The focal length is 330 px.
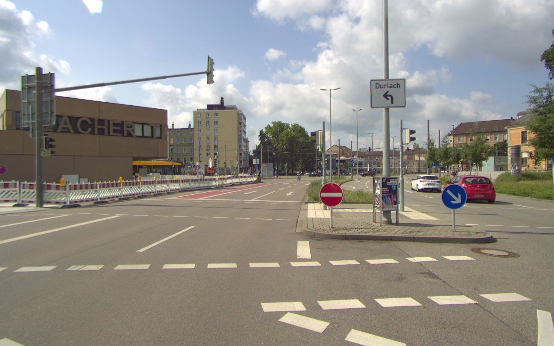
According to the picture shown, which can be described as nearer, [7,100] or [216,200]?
[216,200]

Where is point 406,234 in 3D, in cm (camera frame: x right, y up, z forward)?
(292, -134, 756)

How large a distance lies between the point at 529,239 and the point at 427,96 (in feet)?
13.0

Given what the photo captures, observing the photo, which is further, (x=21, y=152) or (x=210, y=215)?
(x=21, y=152)

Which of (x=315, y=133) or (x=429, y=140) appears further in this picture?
(x=429, y=140)

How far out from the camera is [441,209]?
13296 millimetres

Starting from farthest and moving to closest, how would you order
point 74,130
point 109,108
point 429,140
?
1. point 429,140
2. point 109,108
3. point 74,130

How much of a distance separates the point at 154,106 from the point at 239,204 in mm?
21832

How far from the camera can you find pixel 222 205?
46.3ft

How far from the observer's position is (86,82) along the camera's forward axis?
14318 millimetres

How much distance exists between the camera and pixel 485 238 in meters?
7.59

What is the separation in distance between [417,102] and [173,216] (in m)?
7.74

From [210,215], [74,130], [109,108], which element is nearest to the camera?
[210,215]

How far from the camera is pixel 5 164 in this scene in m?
23.7

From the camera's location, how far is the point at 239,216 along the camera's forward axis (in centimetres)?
1071

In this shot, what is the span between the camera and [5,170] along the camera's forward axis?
2374cm

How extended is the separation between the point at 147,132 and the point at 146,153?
80.2 inches

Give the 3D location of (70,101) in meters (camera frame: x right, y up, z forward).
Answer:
(-17.25, 5.69, 26.80)

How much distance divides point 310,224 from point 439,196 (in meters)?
3.21

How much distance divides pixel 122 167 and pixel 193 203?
719 inches

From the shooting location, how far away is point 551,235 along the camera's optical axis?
818cm

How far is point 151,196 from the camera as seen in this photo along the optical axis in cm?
1902

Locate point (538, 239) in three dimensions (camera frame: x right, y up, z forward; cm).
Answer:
(593, -146, 772)
